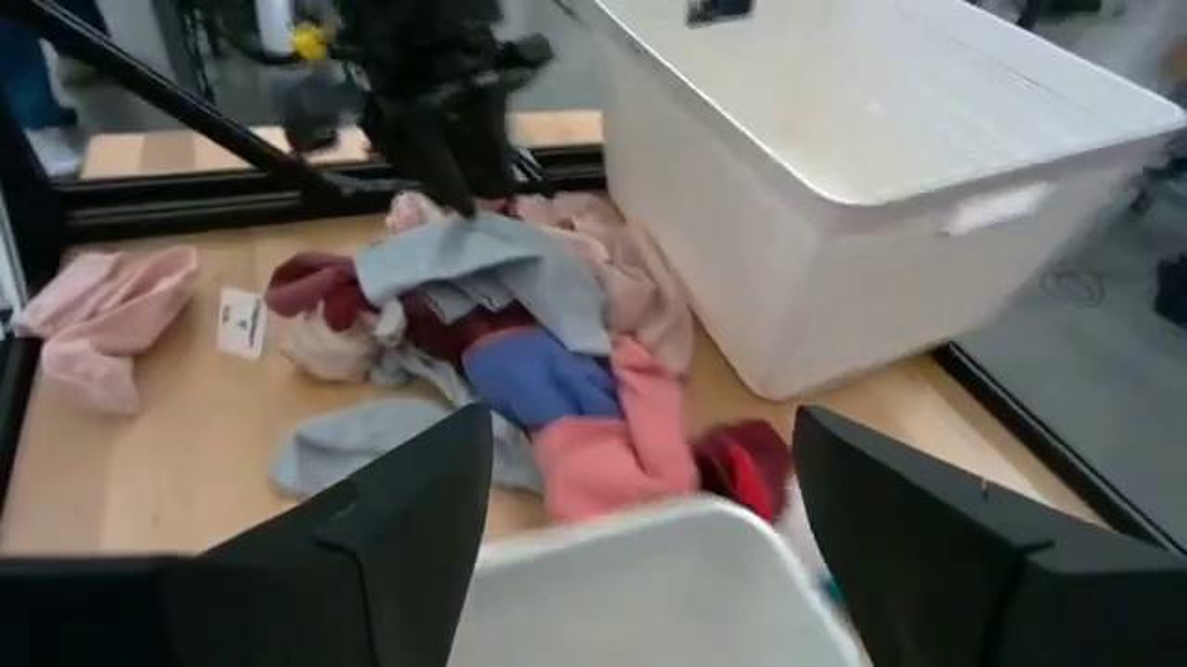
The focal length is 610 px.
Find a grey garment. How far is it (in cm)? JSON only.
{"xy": [488, 247], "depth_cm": 41.7}
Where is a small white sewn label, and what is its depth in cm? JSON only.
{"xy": [242, 304], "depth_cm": 49.1}
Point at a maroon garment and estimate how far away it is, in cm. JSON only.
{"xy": [316, 280], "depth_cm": 41.5}
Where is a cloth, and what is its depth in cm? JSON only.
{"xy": [101, 314], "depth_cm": 41.3}
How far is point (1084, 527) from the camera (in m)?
0.065
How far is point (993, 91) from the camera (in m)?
0.510
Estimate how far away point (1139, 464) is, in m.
1.532
